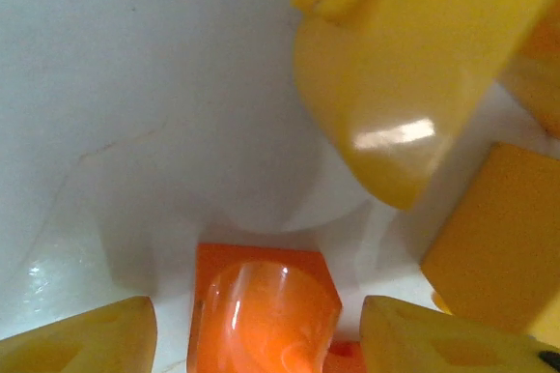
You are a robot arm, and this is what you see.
Would sliding the orange arch brick located at [266, 325] rightward in the image start closing the horizontal gap to the curved yellow brick located at [406, 70]?
(A) yes (B) no
Answer: A
Of the statements the orange arch brick located at [266, 325] is nearer or the curved yellow brick located at [406, 70] is nearer, regarding closeness to the lens, which one holds?
(A) the orange arch brick is nearer (B) the curved yellow brick is nearer
Answer: B
If a robot cleared objects in order of distance from the camera, nearest first, would the orange arch brick located at [266, 325] be cleared before the curved yellow brick located at [406, 70]?
(A) no (B) yes
Answer: A
Suppose a light puff of air blows the orange arch brick located at [266, 325] slightly toward the camera's left. Do the orange arch brick located at [266, 325] and the curved yellow brick located at [406, 70] end up closer together or further apart?
(A) closer together (B) further apart
Answer: B
